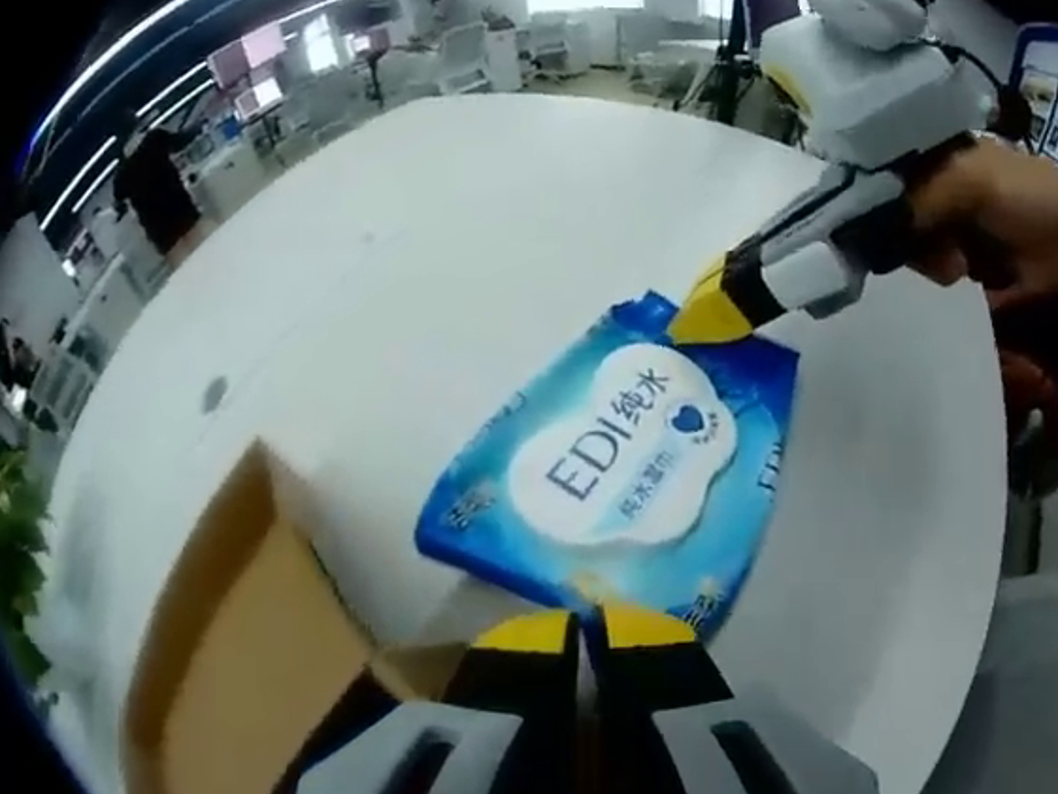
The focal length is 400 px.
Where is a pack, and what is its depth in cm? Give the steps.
Location: (621, 459)
Opposite edges: (499, 407), (767, 520)
Span in pixels = sqrt((767 - 499)**2 + (520 - 407)**2) = 291 px
Physical span ~ 12.2 cm
Distance = focal length * physical span / span in pixels = 400 * 12.2 / 291 = 16.8 cm
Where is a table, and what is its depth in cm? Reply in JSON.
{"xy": [481, 223], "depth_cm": 31.0}
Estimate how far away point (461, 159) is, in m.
0.396
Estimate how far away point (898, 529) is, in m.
0.170
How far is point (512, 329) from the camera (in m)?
0.245
